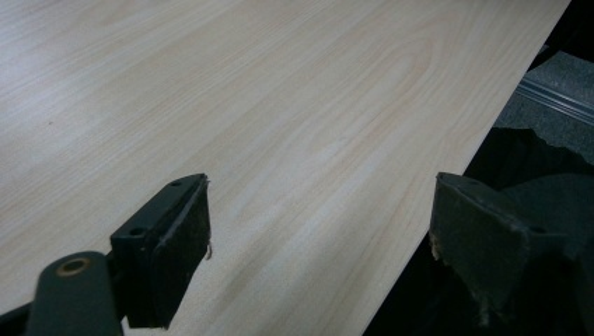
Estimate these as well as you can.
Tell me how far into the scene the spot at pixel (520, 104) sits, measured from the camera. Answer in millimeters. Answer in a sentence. The spot at pixel (520, 104) has a depth from the camera of 1040 millimeters.
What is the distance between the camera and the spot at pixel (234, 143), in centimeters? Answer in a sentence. The spot at pixel (234, 143) is at a depth of 15.8 centimeters.
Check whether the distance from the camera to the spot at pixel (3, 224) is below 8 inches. Yep
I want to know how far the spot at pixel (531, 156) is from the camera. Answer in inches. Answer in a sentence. The spot at pixel (531, 156) has a depth from the camera of 11.2 inches.
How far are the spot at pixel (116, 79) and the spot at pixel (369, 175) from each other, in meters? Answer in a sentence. distance from the spot at pixel (116, 79) to the spot at pixel (369, 175) is roughly 0.158 meters
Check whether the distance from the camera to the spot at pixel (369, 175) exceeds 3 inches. Yep
